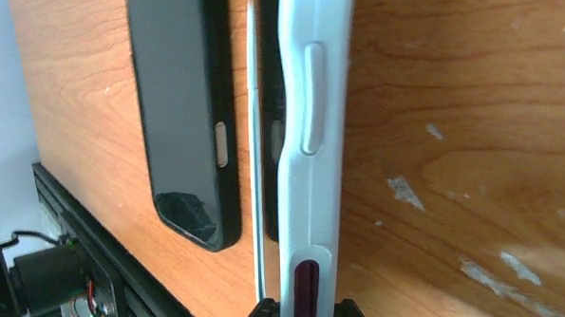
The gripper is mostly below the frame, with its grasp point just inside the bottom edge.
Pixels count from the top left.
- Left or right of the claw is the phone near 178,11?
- left
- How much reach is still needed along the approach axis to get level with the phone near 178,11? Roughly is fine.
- 4 inches
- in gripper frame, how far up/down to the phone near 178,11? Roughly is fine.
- 3 inches up
